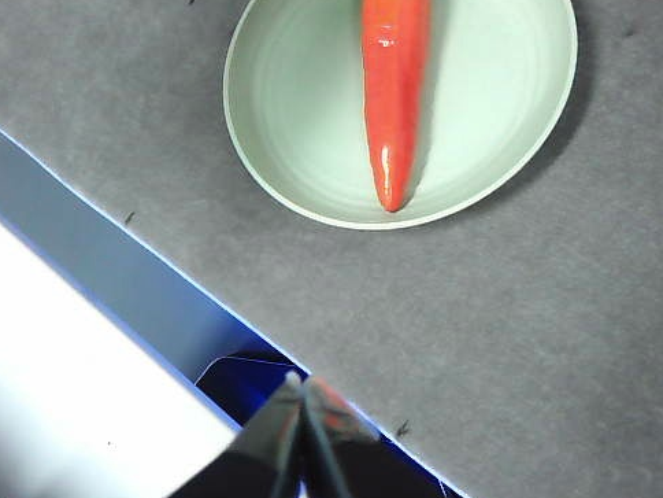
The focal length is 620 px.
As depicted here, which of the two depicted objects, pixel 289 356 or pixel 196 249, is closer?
pixel 289 356

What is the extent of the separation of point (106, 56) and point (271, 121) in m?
0.14

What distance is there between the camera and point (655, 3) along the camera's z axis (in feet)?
1.16

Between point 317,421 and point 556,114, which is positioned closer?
point 317,421

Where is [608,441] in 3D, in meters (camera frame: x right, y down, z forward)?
(0.133, 0.092, 0.301)

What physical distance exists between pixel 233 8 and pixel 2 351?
0.28 m

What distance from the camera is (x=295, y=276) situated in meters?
0.36

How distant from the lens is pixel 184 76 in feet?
1.36

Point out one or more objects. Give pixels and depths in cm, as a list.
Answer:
- plate (295,128): 38.3 cm
- carrot (395,73): 34.0 cm

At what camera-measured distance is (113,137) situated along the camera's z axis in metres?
0.42

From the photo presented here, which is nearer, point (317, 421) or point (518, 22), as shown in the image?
point (317, 421)

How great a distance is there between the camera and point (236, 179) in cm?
38.7

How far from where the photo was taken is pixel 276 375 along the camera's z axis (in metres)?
0.94

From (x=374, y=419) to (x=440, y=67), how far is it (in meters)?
0.20

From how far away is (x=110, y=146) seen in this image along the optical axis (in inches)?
16.34

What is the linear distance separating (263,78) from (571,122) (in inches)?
7.34

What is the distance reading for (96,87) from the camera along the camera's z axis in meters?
0.43

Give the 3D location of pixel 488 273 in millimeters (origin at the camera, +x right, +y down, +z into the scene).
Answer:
(84, 13, 336)
